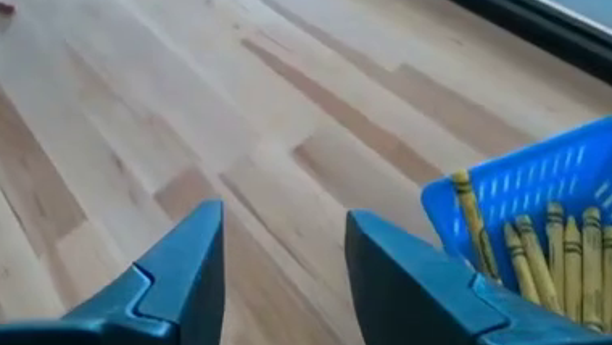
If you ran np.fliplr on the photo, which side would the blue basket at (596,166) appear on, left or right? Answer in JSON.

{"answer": "left"}

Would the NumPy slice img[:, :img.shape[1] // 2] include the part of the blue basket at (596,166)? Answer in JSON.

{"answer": "no"}

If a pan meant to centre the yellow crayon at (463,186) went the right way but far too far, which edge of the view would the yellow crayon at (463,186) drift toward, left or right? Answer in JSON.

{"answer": "left"}

